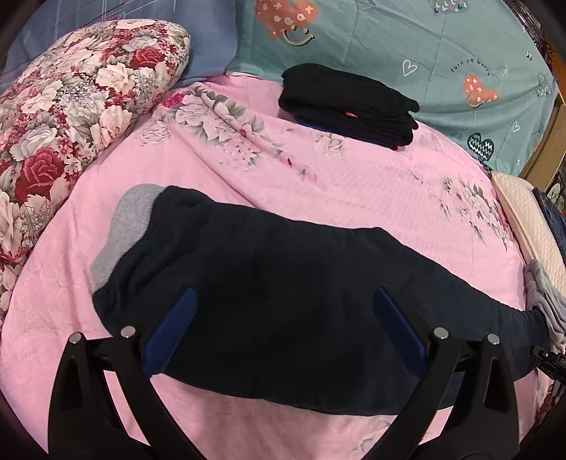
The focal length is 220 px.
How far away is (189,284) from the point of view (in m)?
0.141

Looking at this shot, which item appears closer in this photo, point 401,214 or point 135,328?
point 135,328

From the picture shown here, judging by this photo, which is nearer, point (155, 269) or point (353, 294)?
point (155, 269)

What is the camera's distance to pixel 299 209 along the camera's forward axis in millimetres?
249

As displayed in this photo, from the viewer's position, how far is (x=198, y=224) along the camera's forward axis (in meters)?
0.160

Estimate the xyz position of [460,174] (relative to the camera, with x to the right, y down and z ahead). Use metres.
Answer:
(0.468, -0.135, 0.421)

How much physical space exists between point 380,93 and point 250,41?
36.6 cm

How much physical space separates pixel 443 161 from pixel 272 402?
0.573m

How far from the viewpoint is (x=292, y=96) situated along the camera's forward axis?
0.300m

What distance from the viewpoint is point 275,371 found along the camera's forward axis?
12.4 cm

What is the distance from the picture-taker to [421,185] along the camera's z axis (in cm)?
34.1

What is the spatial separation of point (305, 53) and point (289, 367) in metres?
0.610

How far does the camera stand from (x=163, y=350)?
6.8 centimetres

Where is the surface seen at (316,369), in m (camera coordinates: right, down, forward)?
(0.024, 0.102, 0.129)

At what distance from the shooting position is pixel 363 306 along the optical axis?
163mm

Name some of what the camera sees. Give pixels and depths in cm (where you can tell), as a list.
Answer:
- grey cuff (124, 230): 14.0 cm
- teal quilt (407, 53)
- pink bedspread (318, 188): 27.7 cm
- floral quilt roll (71, 124)
- cream pillow (531, 219)

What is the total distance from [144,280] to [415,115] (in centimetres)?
68.6
